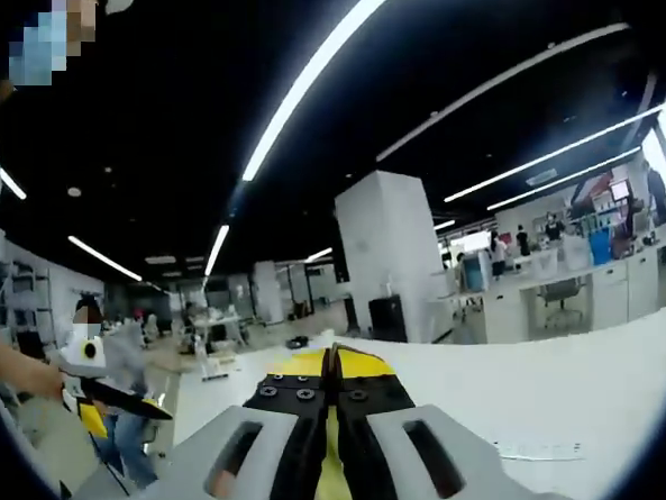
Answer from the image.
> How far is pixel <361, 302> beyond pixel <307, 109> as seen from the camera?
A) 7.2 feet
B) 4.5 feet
B)
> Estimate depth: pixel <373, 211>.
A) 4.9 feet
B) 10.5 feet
B)
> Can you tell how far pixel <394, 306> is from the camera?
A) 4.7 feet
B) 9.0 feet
B)
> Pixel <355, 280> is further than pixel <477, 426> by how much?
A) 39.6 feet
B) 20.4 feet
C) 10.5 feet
C)
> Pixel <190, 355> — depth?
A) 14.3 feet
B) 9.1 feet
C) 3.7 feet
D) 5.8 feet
A)
